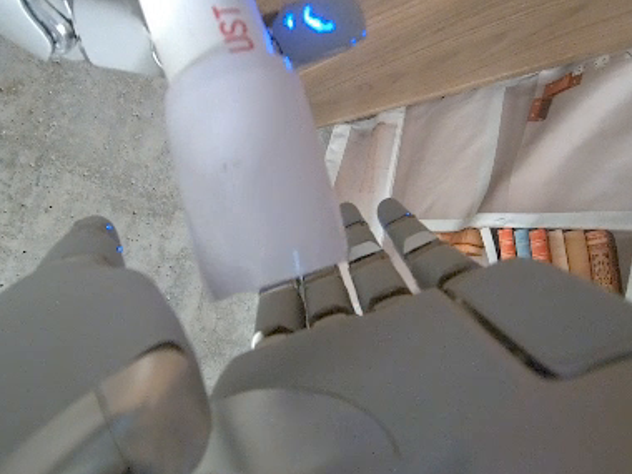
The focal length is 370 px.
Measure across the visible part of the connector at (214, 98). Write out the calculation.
Real size ≈ 3.1 cm
Edges: (166, 110), (298, 78)
Apparent size = sqrt((298 - 166)^2 + (110 - 78)^2) = 136 px
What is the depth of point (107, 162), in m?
0.69
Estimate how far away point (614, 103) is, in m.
0.42
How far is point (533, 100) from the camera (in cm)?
50.6
